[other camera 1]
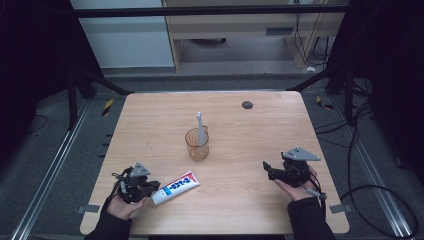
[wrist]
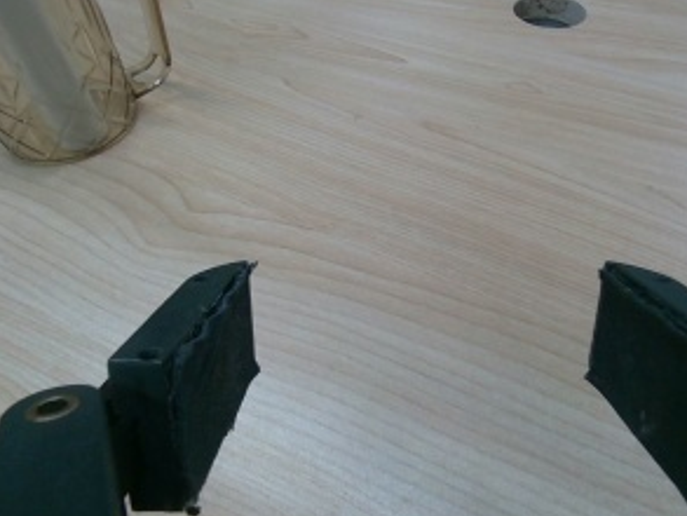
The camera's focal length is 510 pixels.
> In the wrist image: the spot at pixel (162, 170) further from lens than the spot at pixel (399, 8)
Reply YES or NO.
NO
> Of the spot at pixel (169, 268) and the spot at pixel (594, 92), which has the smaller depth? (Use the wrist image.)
the spot at pixel (169, 268)
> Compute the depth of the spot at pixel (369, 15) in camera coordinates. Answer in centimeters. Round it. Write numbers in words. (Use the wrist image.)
thirty-five centimetres
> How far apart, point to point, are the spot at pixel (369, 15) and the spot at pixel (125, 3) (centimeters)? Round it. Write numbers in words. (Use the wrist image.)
eighteen centimetres
